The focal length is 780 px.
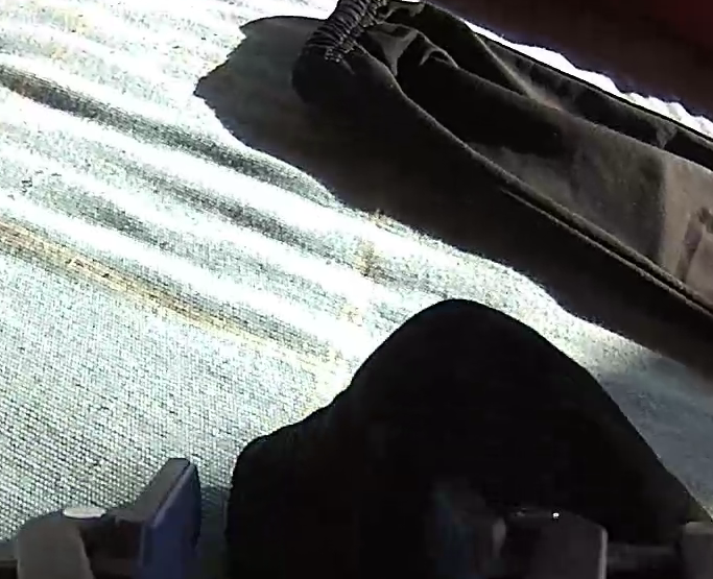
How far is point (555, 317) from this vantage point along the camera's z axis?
11.89 inches

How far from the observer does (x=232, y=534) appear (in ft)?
0.614

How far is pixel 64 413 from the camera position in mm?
205

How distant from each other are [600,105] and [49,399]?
0.362 meters

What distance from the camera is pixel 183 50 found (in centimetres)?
35.4

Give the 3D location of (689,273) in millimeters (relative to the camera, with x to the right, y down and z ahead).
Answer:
(163, -8, 358)

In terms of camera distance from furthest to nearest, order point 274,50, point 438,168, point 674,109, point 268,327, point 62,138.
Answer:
point 674,109, point 274,50, point 438,168, point 62,138, point 268,327

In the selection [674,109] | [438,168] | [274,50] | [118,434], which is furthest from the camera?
[674,109]

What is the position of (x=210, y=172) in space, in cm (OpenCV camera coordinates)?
(-5.7, -4.6, 29.8)

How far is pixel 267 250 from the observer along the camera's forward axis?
0.278 meters

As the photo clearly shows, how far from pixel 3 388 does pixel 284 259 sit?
11.1 cm

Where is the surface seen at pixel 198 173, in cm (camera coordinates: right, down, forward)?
(-6.1, -4.5, 29.5)

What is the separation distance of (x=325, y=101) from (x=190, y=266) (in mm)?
122

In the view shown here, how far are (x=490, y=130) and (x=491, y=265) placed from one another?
94mm

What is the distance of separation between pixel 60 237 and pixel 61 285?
0.072 ft

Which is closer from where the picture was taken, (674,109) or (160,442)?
(160,442)

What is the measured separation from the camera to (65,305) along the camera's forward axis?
0.232 meters

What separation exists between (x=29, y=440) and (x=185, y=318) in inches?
2.62

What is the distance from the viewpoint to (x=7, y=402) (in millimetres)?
201

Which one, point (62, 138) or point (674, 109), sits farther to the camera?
point (674, 109)

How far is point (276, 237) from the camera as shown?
0.284 metres

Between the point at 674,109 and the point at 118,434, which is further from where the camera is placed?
the point at 674,109

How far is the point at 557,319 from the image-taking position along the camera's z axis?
11.89 inches
